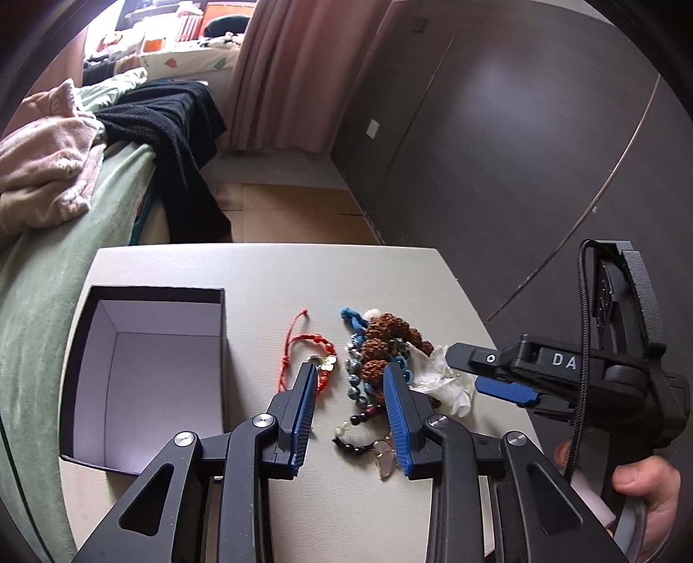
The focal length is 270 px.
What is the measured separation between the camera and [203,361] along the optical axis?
0.170m

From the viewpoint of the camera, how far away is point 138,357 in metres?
0.150

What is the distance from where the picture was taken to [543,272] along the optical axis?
48.6 cm

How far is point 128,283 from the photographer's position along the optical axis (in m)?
0.182

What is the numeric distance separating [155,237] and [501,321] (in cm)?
85.6

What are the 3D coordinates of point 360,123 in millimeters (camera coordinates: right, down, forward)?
(59, -924, 1167)

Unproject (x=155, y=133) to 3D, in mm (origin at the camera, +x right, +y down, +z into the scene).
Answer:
(-403, -351, 361)

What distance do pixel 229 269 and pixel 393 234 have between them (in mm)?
863

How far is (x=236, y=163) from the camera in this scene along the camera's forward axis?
1.184 metres

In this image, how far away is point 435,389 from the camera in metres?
0.184

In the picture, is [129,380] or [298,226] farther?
[298,226]

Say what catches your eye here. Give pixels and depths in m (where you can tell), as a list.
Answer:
- bed before pink curtains [286, 65]
- red cord bracelet [303, 347]
- black knitted blanket [173, 126]: 0.427 m
- green sheet [39, 277]
- small off-white tabletop [269, 277]: 0.242 m

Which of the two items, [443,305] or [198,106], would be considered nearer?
[443,305]

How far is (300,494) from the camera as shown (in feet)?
0.455

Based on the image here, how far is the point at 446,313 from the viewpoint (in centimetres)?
28.6

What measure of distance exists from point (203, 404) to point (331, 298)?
14.8 centimetres

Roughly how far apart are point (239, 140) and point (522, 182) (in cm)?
134.0

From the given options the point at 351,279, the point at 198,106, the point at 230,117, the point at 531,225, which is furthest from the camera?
the point at 230,117
